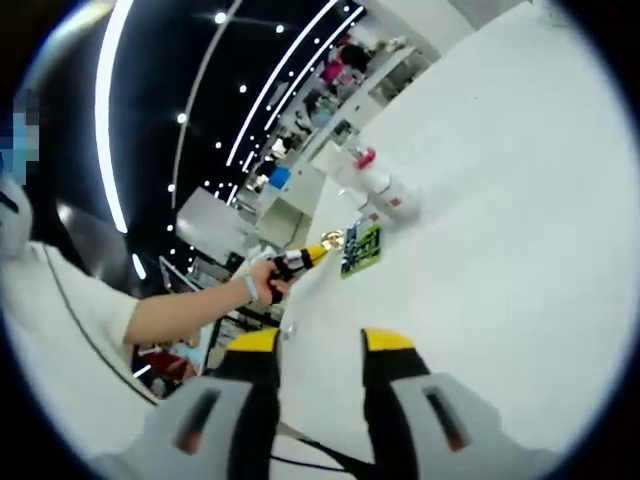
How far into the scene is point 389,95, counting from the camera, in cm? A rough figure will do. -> 256 centimetres
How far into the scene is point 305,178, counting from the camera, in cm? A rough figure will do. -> 273 centimetres
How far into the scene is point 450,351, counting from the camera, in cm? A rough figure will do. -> 17 centimetres
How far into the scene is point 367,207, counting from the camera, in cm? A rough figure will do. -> 34 centimetres
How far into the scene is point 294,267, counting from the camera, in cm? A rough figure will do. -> 47 centimetres
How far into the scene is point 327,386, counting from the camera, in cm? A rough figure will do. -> 28 centimetres
